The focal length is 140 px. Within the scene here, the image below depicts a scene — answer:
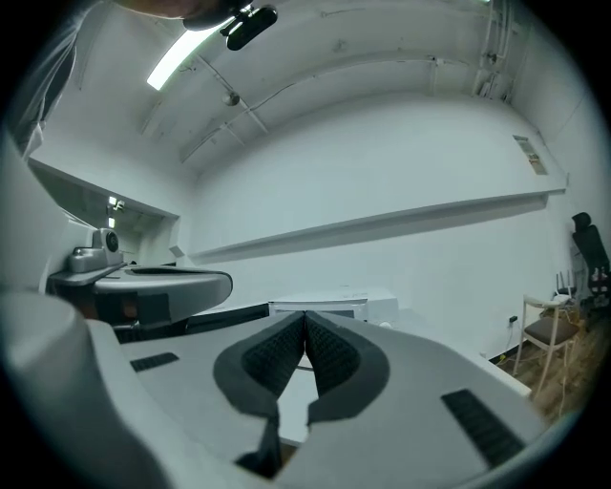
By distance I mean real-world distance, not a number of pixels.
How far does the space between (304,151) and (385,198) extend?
2.961 ft

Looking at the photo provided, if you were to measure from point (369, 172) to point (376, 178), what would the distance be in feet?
0.243

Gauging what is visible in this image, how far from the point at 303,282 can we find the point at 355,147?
1245 millimetres

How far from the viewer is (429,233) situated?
2.825 feet

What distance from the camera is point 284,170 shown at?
4.340 feet

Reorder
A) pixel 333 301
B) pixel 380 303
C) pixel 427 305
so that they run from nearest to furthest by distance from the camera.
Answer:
pixel 380 303 → pixel 333 301 → pixel 427 305

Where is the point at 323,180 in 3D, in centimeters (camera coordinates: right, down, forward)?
(14.8, -51.8, 113.5)

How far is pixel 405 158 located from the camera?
0.889 meters

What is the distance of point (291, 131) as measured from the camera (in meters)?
1.421

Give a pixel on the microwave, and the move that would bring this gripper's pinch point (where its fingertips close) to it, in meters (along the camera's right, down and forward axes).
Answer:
[334, 306], offset (0.090, 0.125, 0.279)

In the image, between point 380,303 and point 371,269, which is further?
point 371,269

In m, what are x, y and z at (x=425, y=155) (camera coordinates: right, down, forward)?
(0.935, -0.689, 0.824)

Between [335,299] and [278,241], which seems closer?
[335,299]

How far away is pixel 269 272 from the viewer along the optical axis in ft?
4.383

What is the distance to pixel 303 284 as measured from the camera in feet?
3.880

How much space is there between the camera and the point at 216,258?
172.1cm

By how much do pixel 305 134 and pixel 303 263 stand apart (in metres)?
1.345

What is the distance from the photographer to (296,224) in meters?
1.154
